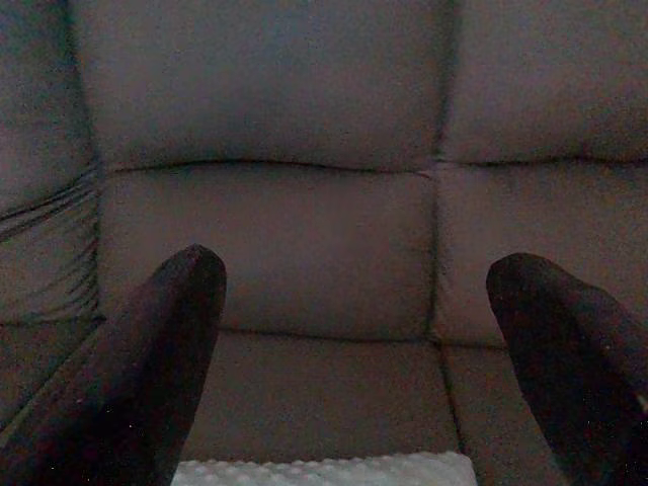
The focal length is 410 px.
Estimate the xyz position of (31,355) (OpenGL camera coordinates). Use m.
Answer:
(-0.384, -0.153, -0.535)

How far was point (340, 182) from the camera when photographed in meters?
0.548

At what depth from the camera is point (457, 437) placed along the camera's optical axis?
1.475 feet

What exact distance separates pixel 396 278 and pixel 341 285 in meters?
0.076

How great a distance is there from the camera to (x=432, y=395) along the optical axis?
0.502 metres

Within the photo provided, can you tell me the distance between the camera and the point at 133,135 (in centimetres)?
53.9

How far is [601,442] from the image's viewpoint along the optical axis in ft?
0.207

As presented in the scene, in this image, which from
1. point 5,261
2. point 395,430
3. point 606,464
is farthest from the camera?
point 5,261

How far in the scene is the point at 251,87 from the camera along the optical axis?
19.64 inches

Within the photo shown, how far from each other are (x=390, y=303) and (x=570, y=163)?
292mm

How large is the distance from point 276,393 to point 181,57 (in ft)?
1.377

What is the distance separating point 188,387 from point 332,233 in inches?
18.94

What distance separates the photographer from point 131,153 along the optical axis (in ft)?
1.817

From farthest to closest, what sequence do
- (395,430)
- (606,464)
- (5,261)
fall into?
(5,261), (395,430), (606,464)

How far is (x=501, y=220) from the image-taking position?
530 millimetres

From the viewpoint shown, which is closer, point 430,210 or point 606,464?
point 606,464

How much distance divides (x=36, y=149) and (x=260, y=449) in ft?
1.569

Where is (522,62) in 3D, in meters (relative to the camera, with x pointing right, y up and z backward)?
(0.231, 0.205, -0.473)

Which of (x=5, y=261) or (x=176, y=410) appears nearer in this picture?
(x=176, y=410)

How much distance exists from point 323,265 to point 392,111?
0.218 m

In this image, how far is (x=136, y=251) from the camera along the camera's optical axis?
1.844 ft

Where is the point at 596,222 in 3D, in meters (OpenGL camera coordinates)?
(0.335, 0.020, -0.501)
